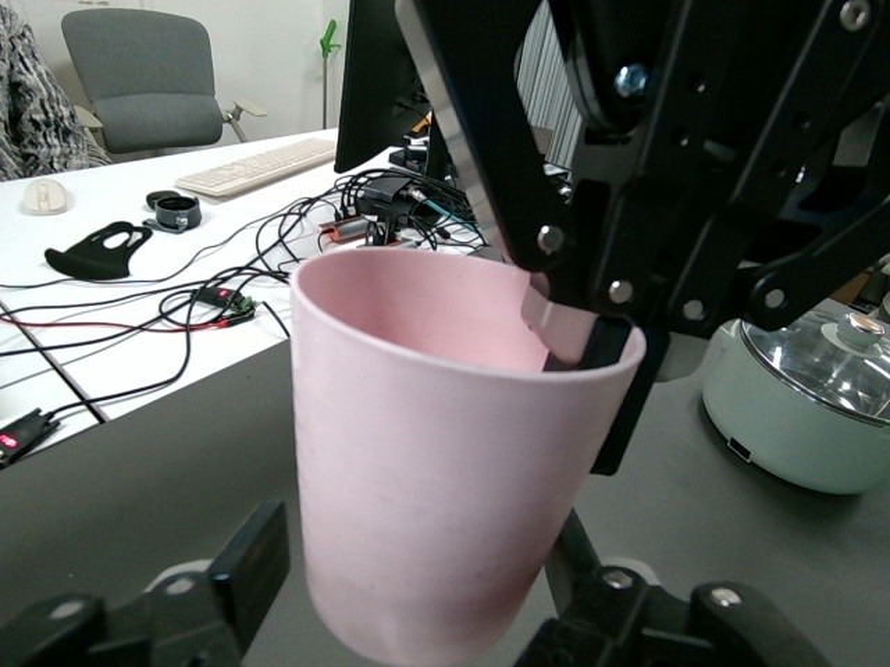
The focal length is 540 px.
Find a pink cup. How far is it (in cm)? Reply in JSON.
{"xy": [447, 455], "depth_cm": 9.4}
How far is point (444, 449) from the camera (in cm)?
9.4
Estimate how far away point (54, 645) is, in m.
0.092
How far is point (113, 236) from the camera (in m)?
0.893
